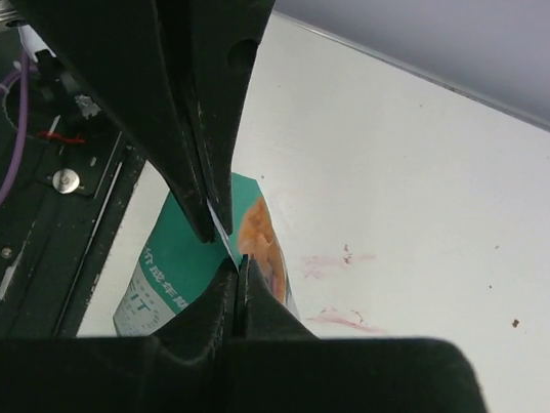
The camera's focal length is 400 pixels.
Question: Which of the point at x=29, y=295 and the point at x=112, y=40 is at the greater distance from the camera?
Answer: point at x=29, y=295

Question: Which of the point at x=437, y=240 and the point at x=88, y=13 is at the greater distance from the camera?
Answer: point at x=437, y=240

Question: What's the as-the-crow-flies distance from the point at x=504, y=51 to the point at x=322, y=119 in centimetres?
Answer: 30.8

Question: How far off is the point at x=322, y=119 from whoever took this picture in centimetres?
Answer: 57.5

